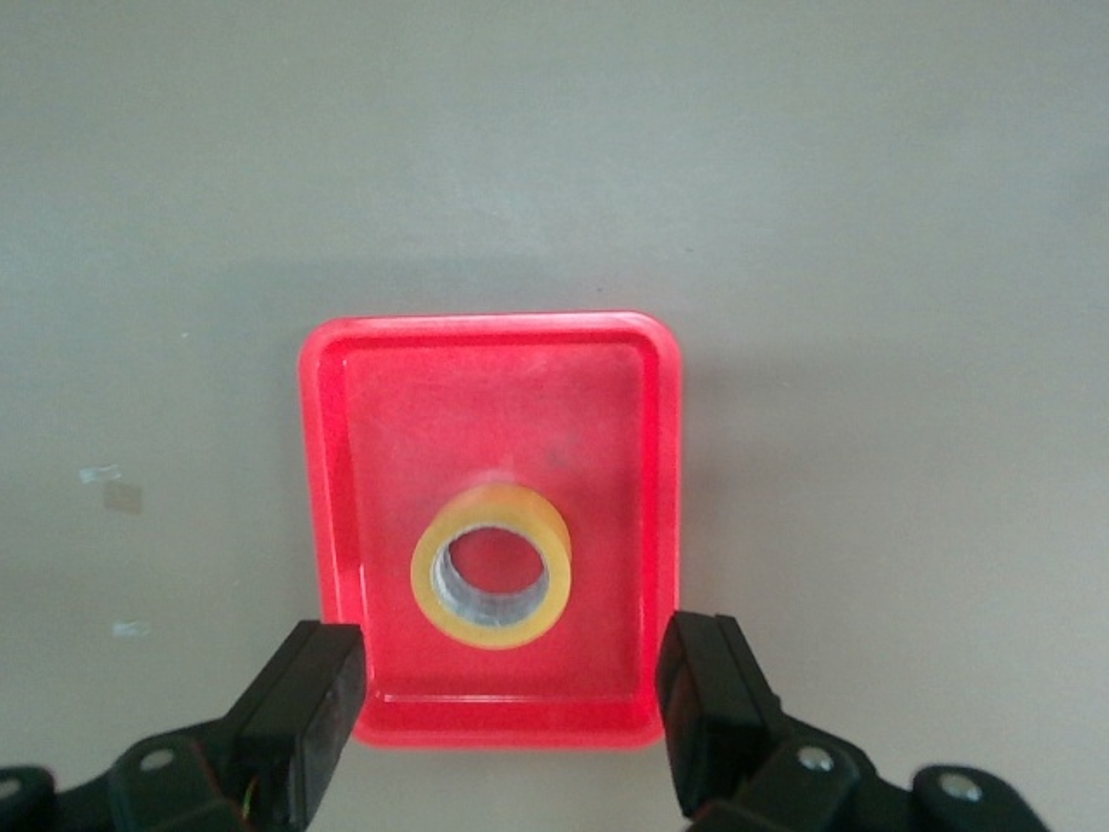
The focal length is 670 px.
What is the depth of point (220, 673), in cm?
54.9
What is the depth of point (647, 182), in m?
0.46
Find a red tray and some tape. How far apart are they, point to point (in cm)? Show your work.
Red tray: pixel (425, 408), depth ≈ 49.7 cm
Tape: pixel (475, 616), depth ≈ 48.8 cm
Gap in the image plane ≈ 15.6 cm
Depth gap = 49.7 - 48.8 = 0.9 cm
Straight-line distance = √(gap in the image plane² + depth gap²) = √(15.6² + 0.9²) = 15.6 cm
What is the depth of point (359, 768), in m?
0.56
